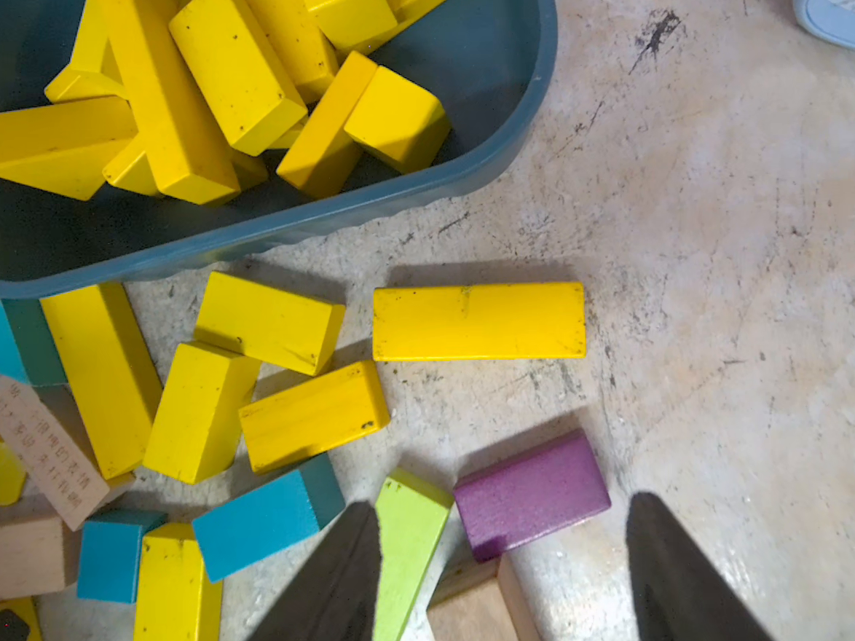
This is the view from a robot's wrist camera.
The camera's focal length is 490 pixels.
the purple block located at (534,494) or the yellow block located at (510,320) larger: The yellow block
